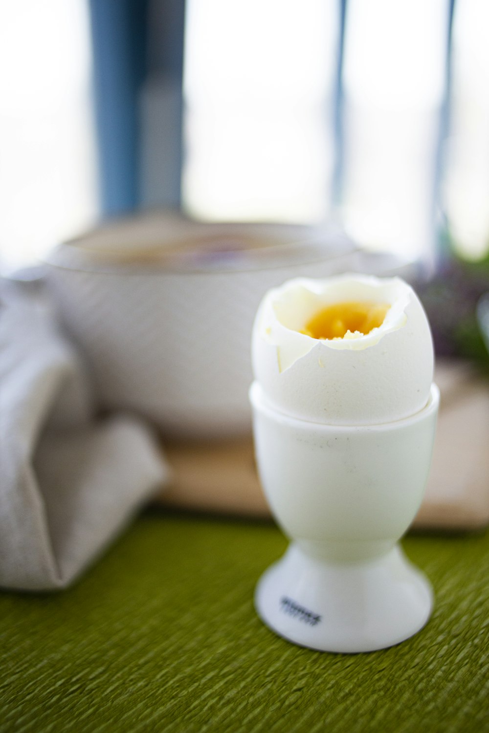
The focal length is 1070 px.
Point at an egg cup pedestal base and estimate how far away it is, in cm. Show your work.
Pixel: (344, 600)
Endpoints: (254, 599), (432, 603)
Size in pixels = sqrt((432 - 254)^2 + (603 - 599)^2) = 178 px
Physical size: about 4.6 cm
Distance = focal length * physical size / size in pixels = 1070 * 4.6 / 178 = 27.7 cm
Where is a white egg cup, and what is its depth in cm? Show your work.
Pixel: (344, 527)
Endpoints: (340, 426), (349, 650)
Size in pixels = sqrt((349 - 340)^2 + (650 - 426)^2) = 224 px
Physical size: about 5.7 cm
Distance = focal length * physical size / size in pixels = 1070 * 5.7 / 224 = 27.2 cm
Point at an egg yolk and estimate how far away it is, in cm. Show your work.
Pixel: (346, 320)
Endpoints: (302, 330), (390, 306)
Size in pixels = sqrt((390 - 302)^2 + (330 - 306)^2) = 91 px
Physical size: about 2.3 cm
Distance = focal length * physical size / size in pixels = 1070 * 2.3 / 91 = 27.0 cm
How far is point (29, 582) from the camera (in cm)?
28.9
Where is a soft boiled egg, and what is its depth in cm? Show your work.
Pixel: (344, 350)
Endpoints: (253, 338), (432, 359)
Size in pixels = sqrt((432 - 253)^2 + (359 - 338)^2) = 180 px
Physical size: about 4.3 cm
Distance = focal length * physical size / size in pixels = 1070 * 4.3 / 180 = 25.6 cm
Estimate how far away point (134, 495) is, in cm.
32.2
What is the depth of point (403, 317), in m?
0.254
